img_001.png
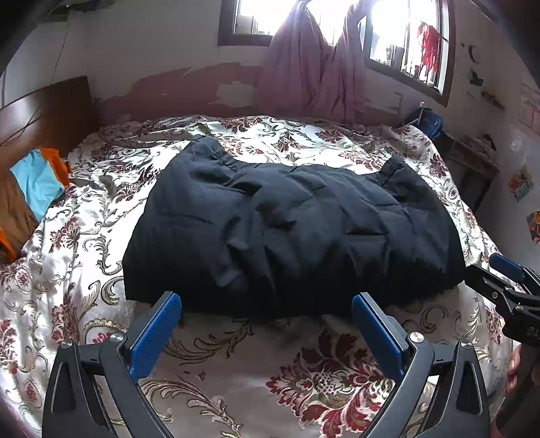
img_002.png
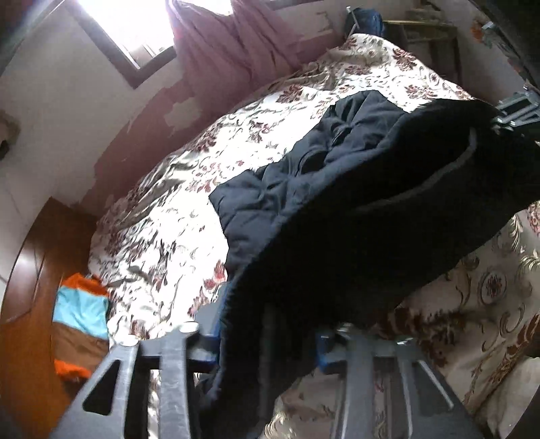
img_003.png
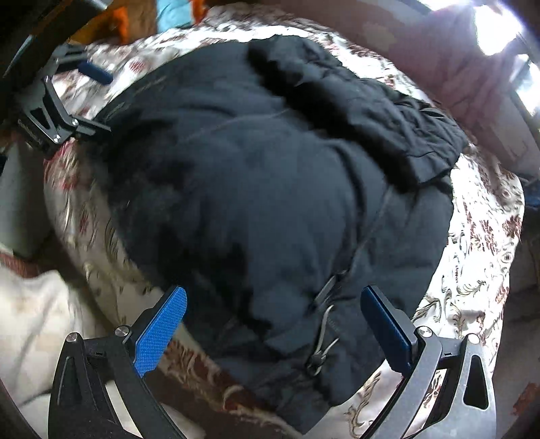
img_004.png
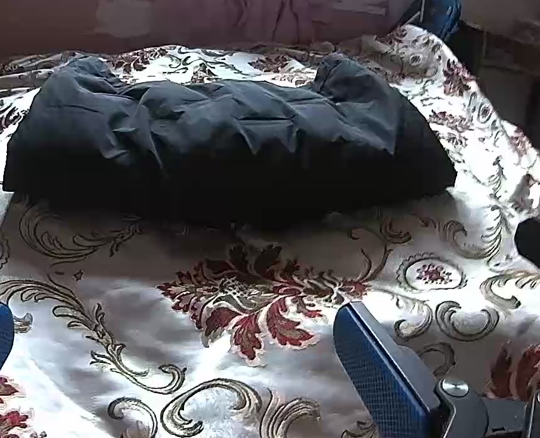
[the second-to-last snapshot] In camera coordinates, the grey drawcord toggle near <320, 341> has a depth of 17.2 centimetres.
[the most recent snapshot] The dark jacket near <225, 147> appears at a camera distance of 38.5 centimetres.
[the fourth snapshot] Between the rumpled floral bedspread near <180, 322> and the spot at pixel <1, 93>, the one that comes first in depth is the rumpled floral bedspread near <180, 322>.
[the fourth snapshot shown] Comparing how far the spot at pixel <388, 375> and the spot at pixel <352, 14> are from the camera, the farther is the spot at pixel <352, 14>.
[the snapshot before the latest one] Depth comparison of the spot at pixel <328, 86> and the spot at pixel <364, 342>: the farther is the spot at pixel <328, 86>.
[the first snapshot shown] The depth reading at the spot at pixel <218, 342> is 21.1 centimetres.
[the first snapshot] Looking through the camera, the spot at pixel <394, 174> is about 35.8 centimetres away.
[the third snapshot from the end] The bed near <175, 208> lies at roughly 56.4 centimetres from the camera.
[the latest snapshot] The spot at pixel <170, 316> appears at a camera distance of 31.7 centimetres.
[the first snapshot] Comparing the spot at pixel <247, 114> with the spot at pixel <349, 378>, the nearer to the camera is the spot at pixel <349, 378>.
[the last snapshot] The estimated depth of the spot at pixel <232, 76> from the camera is 103.3 centimetres.
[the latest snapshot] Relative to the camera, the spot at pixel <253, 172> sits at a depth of 39.3 centimetres.
